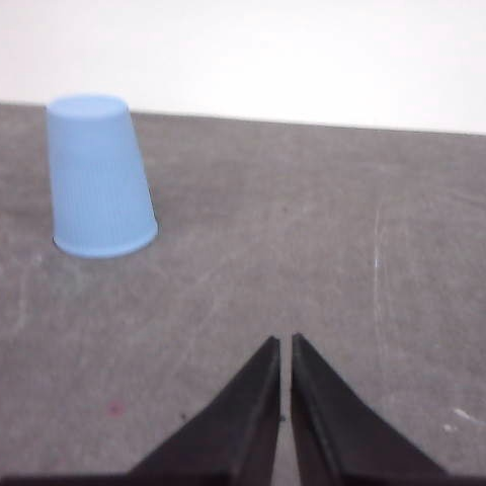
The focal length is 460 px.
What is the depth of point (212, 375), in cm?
27.3
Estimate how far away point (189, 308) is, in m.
0.322
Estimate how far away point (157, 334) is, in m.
0.298
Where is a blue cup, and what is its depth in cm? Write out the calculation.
Pixel: (104, 217)
Edge pixels: (96, 95), (107, 256)
Span in pixels = √((107 - 96)² + (256 - 95)²) = 161 px
True span ≈ 12.4 cm
Depth = focal length × true span / span in pixels = 460 × 12.4 / 161 = 35.4 cm
